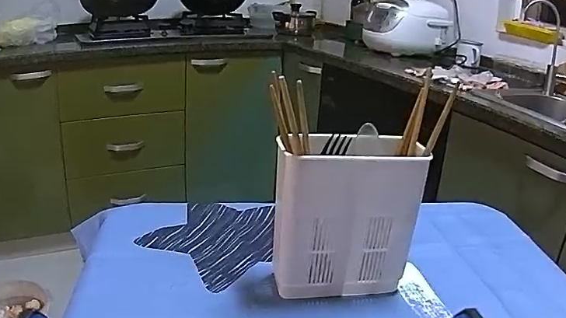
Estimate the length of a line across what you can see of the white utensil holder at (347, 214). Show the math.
Physical size ~ 14.2 cm
Edges: (274, 216), (417, 216)
Apparent size = 417 - 274 = 143 px
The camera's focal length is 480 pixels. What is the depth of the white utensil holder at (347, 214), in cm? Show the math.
Distance from the camera = focal length * physical size / apparent size = 480 * 14.2 / 143 = 47.7 cm
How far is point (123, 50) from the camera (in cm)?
158.9
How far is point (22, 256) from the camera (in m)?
1.748
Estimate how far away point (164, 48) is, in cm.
164.8
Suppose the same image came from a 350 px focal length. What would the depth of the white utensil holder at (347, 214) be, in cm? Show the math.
Distance from the camera = focal length * physical size / apparent size = 350 * 14.2 / 143 = 34.8 cm
